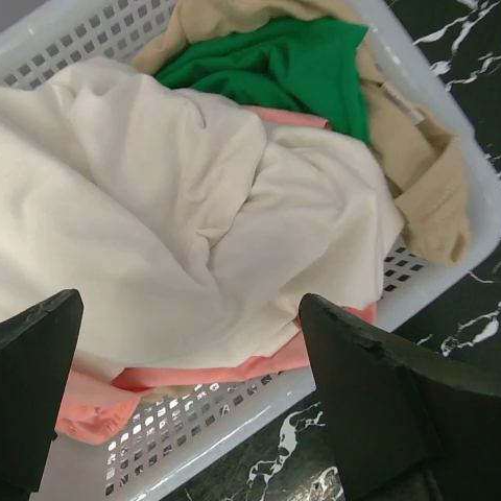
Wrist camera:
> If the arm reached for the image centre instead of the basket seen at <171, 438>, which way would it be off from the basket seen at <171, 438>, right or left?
Right
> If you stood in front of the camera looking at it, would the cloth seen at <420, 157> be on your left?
Yes
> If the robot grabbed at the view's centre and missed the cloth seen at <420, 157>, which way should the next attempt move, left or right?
Right
